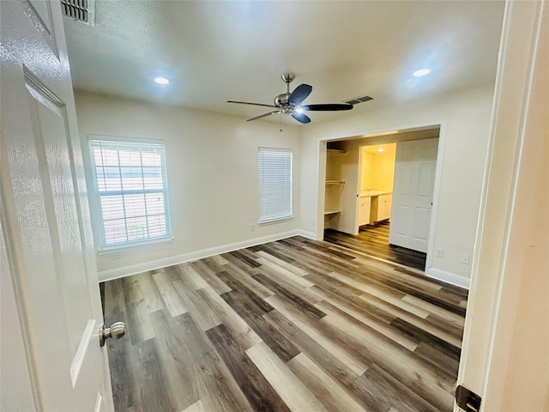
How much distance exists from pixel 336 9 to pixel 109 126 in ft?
9.93

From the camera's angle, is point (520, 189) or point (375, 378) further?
point (375, 378)

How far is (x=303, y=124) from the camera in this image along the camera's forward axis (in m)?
4.88

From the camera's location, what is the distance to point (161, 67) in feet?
7.22

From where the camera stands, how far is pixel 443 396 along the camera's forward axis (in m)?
1.51

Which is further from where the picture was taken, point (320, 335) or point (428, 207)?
point (428, 207)

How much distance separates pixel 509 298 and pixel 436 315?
8.23ft

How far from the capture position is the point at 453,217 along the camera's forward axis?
3031 mm

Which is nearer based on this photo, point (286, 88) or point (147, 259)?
point (286, 88)

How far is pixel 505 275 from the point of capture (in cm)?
43

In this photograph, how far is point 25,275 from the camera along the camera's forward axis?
33 cm

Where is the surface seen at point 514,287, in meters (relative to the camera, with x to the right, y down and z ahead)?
(0.46, 0.16, 0.43)

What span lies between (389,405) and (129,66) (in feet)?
11.4

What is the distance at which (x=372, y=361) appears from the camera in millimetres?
1786

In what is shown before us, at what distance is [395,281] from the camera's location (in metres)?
3.08

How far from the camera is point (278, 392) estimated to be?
5.08 ft

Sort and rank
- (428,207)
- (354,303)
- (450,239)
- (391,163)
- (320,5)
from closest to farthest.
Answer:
(320,5) → (354,303) → (450,239) → (428,207) → (391,163)

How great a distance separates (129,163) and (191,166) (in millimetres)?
870

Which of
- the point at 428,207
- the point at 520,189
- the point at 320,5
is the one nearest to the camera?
the point at 520,189

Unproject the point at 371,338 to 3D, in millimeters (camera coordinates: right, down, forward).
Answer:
(883, 1201, 2031)

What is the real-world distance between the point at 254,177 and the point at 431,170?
325 cm

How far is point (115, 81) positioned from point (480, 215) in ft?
10.9

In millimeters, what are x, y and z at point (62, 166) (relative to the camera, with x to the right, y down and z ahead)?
(-518, -95, 547)
